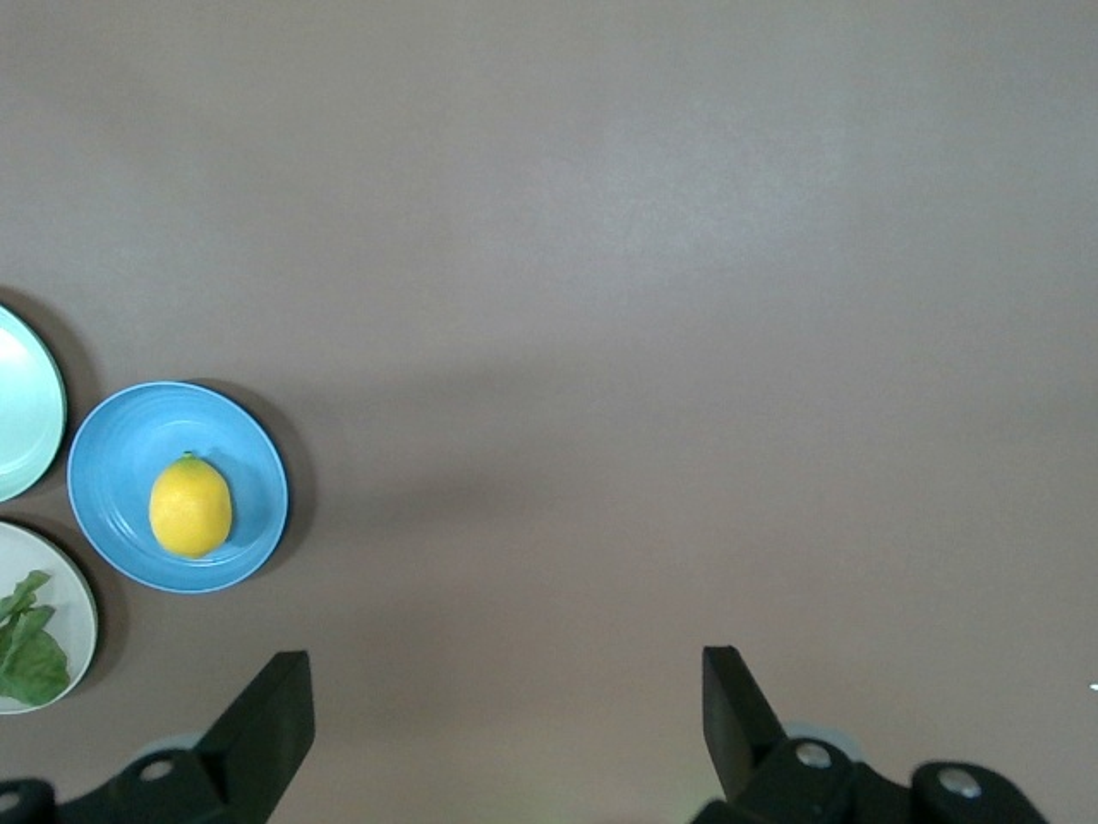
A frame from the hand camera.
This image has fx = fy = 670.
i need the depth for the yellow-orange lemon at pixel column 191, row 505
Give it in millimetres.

It's about 559 mm away.

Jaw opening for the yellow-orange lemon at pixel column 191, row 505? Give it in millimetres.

I'd estimate 73 mm.

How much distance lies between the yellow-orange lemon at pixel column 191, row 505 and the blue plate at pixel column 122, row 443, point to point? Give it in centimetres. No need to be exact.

About 11 cm, straight-line.

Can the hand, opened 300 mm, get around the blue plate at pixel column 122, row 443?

Yes.

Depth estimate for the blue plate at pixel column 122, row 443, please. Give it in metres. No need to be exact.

It's roughly 0.60 m from the lens.

